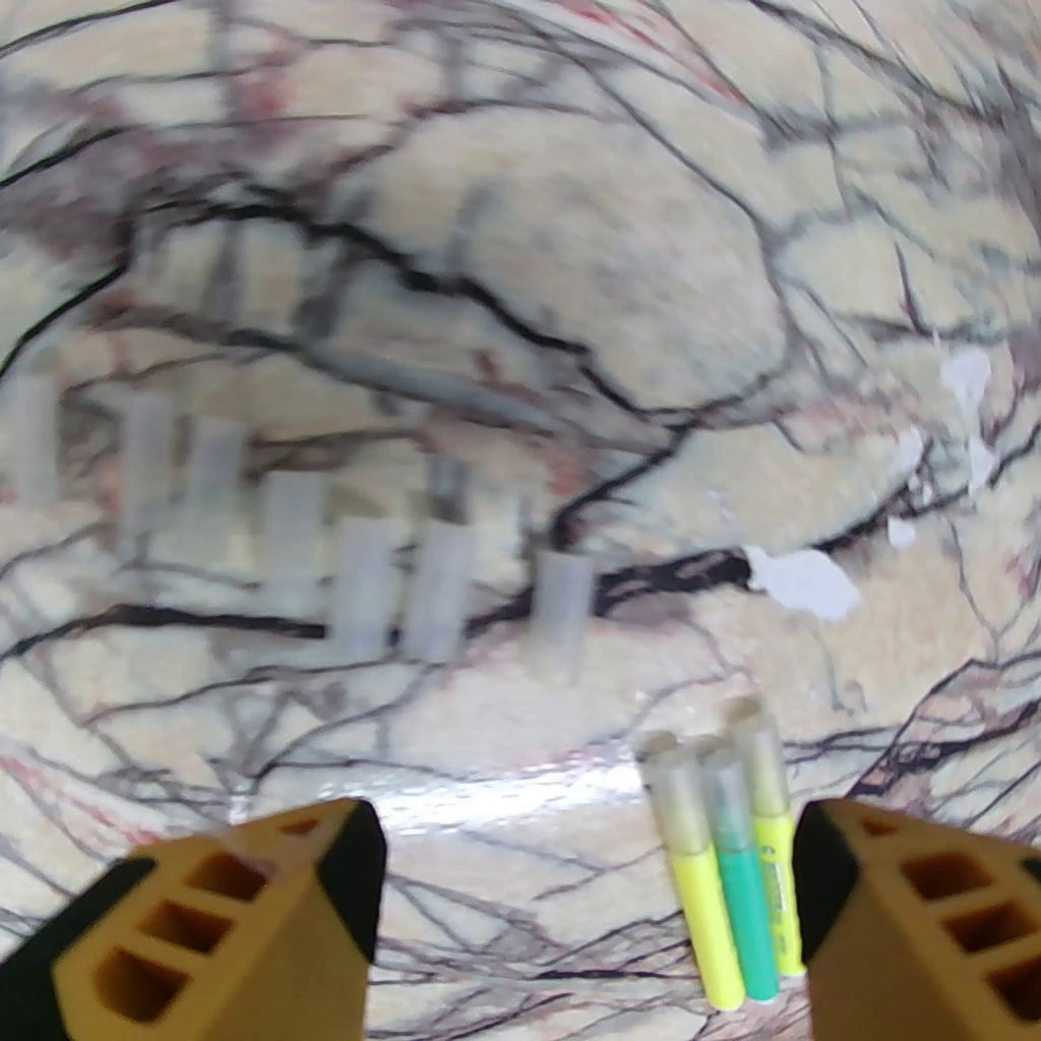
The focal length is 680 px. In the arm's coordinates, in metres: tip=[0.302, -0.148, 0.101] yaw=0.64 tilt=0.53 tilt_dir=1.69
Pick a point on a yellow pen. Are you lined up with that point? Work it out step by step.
Yellow pen: pixel (671, 772)
Going straight down, the gripper lands at: (460, 660)
Gap right in the picture ≈ 0.061 m
Gap up in the picture ≈ -0.039 m
Picture right, in the arm's axes = (cos(yaw), sin(yaw)) = (cos(0.64), sin(0.64)) = (0.802, 0.597)
Picture up, in the arm's axes = (-sin(yaw), cos(yaw)) = (-0.597, 0.802)
Move = gap right * picture right + gap up * picture up = 0.061 * (0.802, 0.597) + (-0.039) * (-0.597, 0.802) = (0.072, 0.005) m
Goal = tip + move = (0.302, -0.148) + (0.072, 0.005) = (0.374, -0.143) m
Length of the move = sqrt(0.072^2 + 0.005^2) = 0.072 m
Lined up (within 0.02 m)? 0.072 >= 0.02, so no
